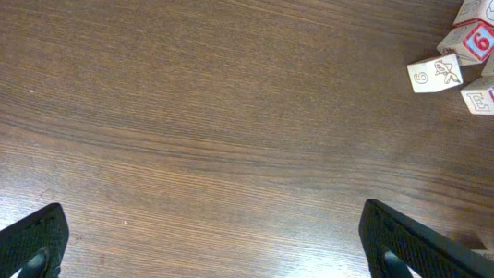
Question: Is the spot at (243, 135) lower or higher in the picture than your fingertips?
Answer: Higher.

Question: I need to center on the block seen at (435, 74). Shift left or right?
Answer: Right.

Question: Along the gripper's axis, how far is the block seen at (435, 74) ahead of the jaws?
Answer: 20 cm.

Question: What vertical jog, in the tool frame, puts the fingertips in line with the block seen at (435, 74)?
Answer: Down 2 cm.

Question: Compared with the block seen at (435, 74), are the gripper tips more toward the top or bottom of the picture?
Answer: Bottom.

